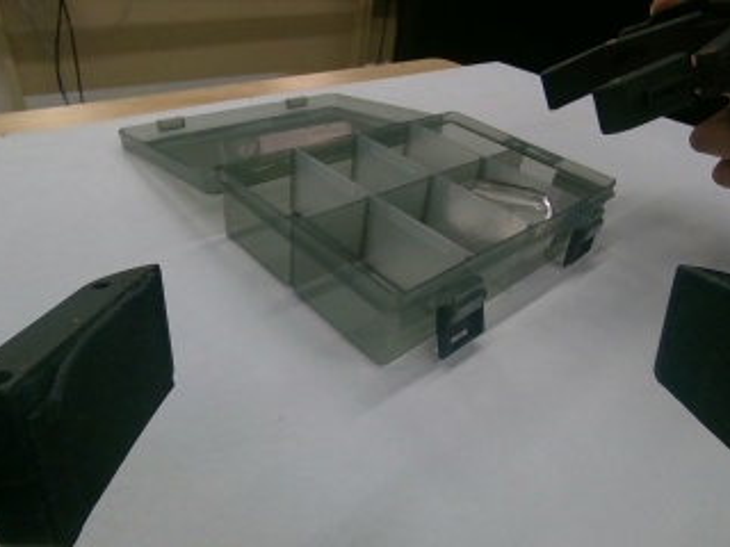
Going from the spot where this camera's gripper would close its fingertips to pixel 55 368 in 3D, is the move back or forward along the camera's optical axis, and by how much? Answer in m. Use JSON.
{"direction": "back", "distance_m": 0.051}

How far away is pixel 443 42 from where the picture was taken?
1459 millimetres

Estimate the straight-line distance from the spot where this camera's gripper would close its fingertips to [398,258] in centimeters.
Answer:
13.5

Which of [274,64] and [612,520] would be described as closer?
[612,520]

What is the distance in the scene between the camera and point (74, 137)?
1.159 feet

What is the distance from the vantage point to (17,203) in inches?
10.87

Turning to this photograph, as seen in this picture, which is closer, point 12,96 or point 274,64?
point 12,96

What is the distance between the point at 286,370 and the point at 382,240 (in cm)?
8.3

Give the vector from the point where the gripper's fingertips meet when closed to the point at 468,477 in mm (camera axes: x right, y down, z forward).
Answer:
(28, 70, 62)

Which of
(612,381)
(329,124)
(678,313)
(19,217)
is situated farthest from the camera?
(329,124)

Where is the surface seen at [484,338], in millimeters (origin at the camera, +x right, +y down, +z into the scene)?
(56, 30, 233)

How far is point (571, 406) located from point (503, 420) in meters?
0.033

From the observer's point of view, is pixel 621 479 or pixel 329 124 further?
pixel 329 124

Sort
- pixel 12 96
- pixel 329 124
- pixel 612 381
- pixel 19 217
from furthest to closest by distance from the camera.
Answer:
pixel 12 96, pixel 329 124, pixel 19 217, pixel 612 381

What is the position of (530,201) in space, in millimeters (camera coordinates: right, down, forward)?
(94, -41, 283)

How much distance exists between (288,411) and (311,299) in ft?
0.195

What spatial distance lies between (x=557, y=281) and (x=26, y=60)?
4.948ft

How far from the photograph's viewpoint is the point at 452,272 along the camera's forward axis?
204 millimetres

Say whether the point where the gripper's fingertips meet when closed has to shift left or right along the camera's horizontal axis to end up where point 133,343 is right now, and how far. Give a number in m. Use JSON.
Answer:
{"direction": "left", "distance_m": 0.045}

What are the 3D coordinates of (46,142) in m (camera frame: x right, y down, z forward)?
(-0.222, -0.092, 0.341)

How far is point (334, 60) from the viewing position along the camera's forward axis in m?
1.802

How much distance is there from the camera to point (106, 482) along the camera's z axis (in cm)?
7.1

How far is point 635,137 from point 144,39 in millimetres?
1383

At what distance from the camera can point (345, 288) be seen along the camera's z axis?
8.22 inches

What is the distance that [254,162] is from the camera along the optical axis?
0.867 ft

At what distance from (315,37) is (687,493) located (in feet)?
5.922

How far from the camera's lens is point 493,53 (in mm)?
1335
